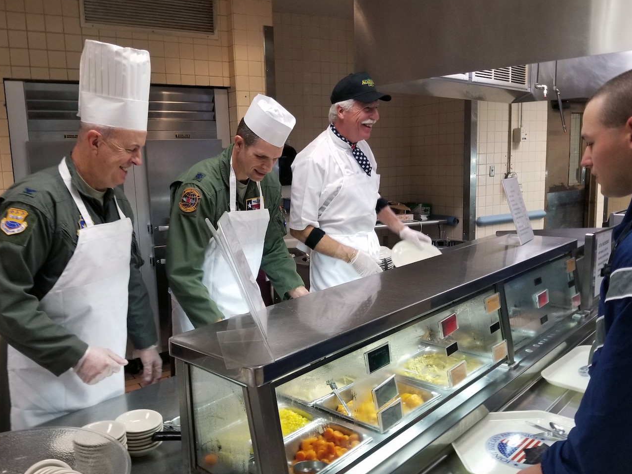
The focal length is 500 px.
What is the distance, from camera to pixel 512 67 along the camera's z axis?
268cm

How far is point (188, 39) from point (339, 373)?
345 centimetres

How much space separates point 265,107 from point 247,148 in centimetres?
18

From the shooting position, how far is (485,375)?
1657 mm

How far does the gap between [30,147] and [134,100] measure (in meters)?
2.19

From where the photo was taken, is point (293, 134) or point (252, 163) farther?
point (293, 134)

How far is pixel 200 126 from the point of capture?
13.7ft

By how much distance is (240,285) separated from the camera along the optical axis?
1.05 meters

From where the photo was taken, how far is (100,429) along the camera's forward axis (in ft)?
4.01

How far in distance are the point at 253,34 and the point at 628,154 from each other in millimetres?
3704

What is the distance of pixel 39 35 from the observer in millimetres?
3461

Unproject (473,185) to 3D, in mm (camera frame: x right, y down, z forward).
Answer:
(1654, -541, 5329)

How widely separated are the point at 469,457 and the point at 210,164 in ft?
4.71

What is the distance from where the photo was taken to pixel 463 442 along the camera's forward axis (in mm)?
1379

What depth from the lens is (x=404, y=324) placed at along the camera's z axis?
1.41m

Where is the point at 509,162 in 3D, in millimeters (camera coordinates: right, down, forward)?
(2112, -812, 5561)

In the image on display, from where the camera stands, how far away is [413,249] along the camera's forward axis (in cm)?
246

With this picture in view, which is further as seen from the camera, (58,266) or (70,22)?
(70,22)

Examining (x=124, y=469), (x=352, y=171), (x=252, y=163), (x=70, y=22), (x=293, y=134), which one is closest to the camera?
(x=124, y=469)

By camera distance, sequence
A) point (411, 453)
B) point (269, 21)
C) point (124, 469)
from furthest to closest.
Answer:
point (269, 21), point (411, 453), point (124, 469)

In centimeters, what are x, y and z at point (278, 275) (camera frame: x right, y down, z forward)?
(-17, 18, 232)

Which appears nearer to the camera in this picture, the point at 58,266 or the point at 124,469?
the point at 124,469

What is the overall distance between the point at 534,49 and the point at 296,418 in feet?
4.79
